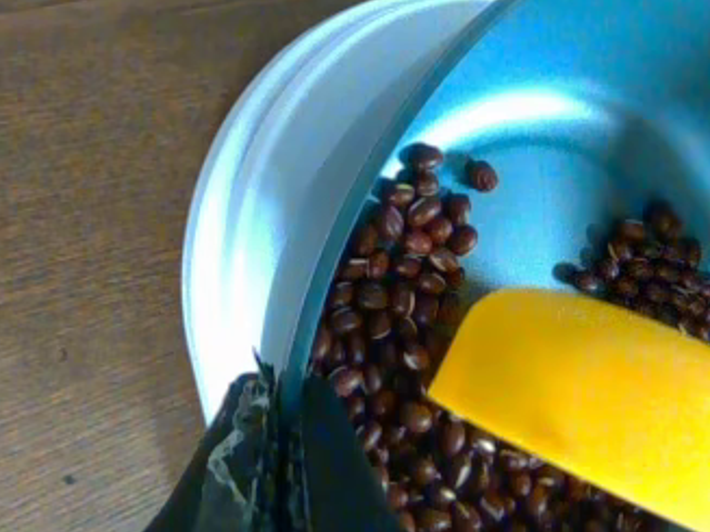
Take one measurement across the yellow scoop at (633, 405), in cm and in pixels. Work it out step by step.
True span ≈ 3.1 cm
Edge pixels: (595, 485), (670, 328)
Span in pixels = √((670 - 595)² + (485 - 328)²) = 174 px
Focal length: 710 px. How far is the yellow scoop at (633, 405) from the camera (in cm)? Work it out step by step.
Distance from the camera = focal length × true span / span in pixels = 710 × 3.1 / 174 = 12.6 cm
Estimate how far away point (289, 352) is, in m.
0.086
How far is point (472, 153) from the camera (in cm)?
16.6
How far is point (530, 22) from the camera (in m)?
0.147
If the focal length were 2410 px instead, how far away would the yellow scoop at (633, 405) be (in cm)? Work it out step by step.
Distance from the camera = focal length × true span / span in pixels = 2410 × 3.1 / 174 = 42.9 cm
